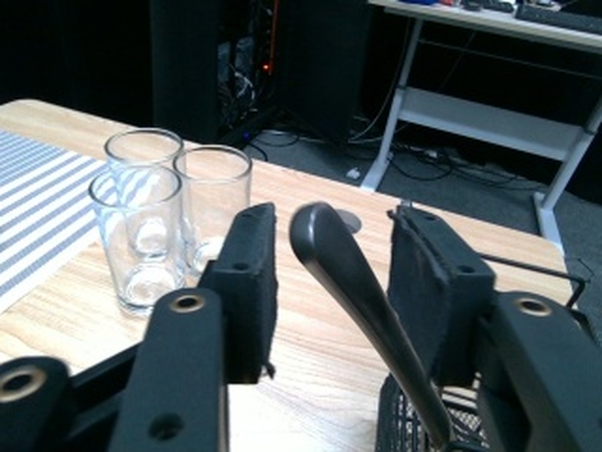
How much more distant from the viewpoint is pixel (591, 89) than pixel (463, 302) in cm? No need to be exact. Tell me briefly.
150 centimeters.
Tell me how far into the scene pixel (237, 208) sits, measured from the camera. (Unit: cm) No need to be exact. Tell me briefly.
It's roughly 33 centimeters from the lens.
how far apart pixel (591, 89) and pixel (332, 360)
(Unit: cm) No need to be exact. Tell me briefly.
It's about 178 centimeters.
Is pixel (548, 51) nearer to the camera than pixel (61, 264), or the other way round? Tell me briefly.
Pixel (61, 264) is closer to the camera.
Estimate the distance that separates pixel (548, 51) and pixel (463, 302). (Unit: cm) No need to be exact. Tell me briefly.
187 centimeters or so.
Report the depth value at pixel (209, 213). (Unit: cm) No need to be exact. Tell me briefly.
Roughly 32 centimeters from the viewpoint.
